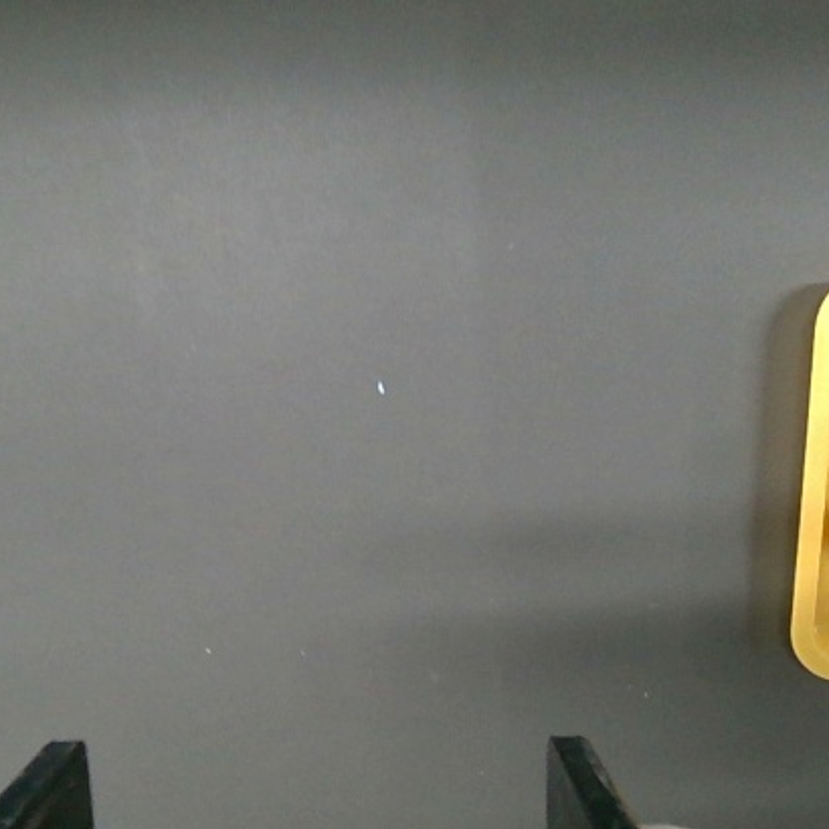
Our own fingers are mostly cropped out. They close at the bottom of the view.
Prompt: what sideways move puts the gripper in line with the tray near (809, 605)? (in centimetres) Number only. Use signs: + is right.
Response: 29.4

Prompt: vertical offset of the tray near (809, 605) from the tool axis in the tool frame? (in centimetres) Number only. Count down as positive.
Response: 4.0

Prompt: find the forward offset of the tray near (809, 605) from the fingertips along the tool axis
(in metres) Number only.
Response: 0.337

